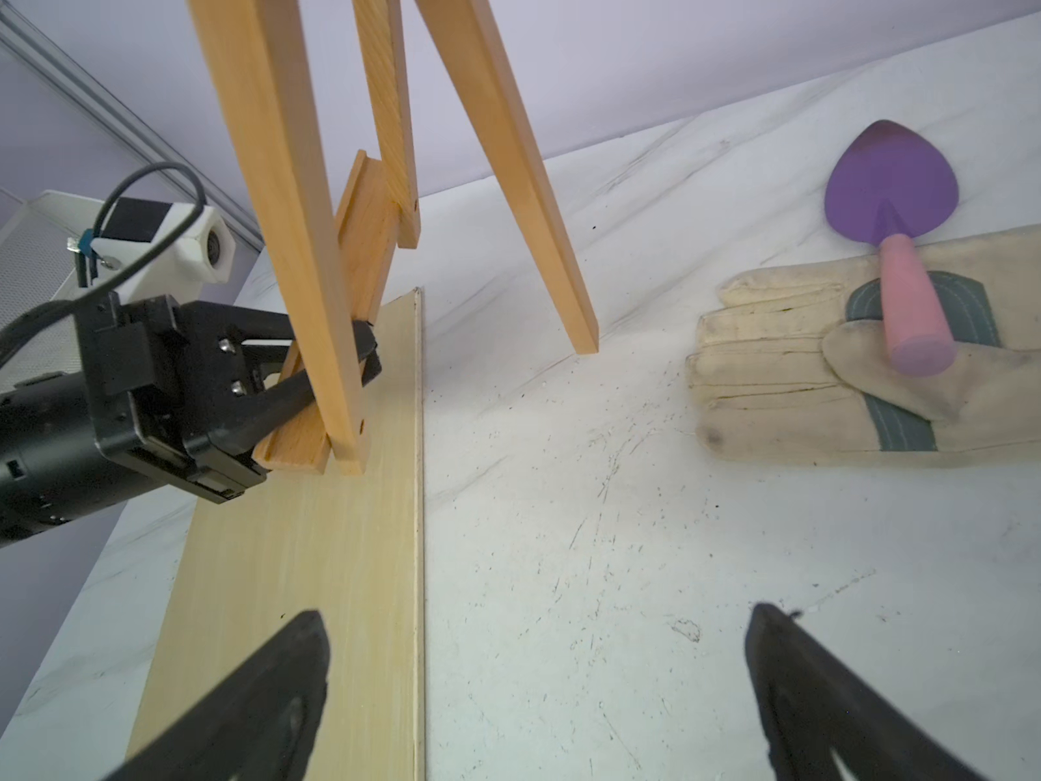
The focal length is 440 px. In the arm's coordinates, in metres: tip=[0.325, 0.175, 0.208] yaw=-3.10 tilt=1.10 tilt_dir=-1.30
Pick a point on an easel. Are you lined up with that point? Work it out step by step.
Easel: at (332, 258)
Where the gripper would land, going straight down: (680, 672)
Gap right in the picture ~ -0.045 m
Gap up in the picture ~ 0.089 m
Picture right, in the arm's axes = (cos(yaw), sin(yaw)) = (cos(-3.10), sin(-3.10)) = (-0.999, -0.042)
Picture up, in the arm's axes = (-sin(yaw), cos(yaw)) = (0.042, -0.999)
Move = gap right * picture right + gap up * picture up = -0.045 * (-0.999, -0.042) + 0.089 * (0.042, -0.999) = (0.049, -0.087) m
Goal = tip + move = (0.325, 0.175) + (0.049, -0.087) = (0.374, 0.088) m
Distance to move = sqrt(0.049**2 + (-0.087)**2) = 0.100 m
Lined up (within 0.02 m)? 0.100 >= 0.02, so no
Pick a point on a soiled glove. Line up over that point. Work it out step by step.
Soiled glove: at (796, 386)
Where the gripper would land, going straight down: (680, 672)
Gap right in the picture ~ 0.097 m
Gap up in the picture ~ 0.140 m
Picture right, in the arm's axes = (cos(yaw), sin(yaw)) = (cos(-3.10), sin(-3.10)) = (-0.999, -0.042)
Picture up, in the arm's axes = (-sin(yaw), cos(yaw)) = (0.042, -0.999)
Move = gap right * picture right + gap up * picture up = 0.097 * (-0.999, -0.042) + 0.140 * (0.042, -0.999) = (-0.091, -0.144) m
Goal = tip + move = (0.325, 0.175) + (-0.091, -0.144) = (0.234, 0.031) m
Distance to move = sqrt((-0.091)**2 + (-0.144)**2) = 0.170 m
Already lined up (within 0.02 m)? 0.170 >= 0.02, so no
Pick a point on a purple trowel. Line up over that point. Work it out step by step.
Purple trowel: at (891, 193)
Where the gripper would land, going straight down: (680, 672)
Gap right in the picture ~ 0.195 m
Gap up in the picture ~ 0.265 m
Picture right, in the arm's axes = (cos(yaw), sin(yaw)) = (cos(-3.10), sin(-3.10)) = (-0.999, -0.042)
Picture up, in the arm's axes = (-sin(yaw), cos(yaw)) = (0.042, -0.999)
Move = gap right * picture right + gap up * picture up = 0.195 * (-0.999, -0.042) + 0.265 * (0.042, -0.999) = (-0.184, -0.273) m
Goal = tip + move = (0.325, 0.175) + (-0.184, -0.273) = (0.141, -0.098) m
Distance to move = sqrt((-0.184)**2 + (-0.273)**2) = 0.329 m
Already lined up (within 0.02 m)? 0.329 >= 0.02, so no
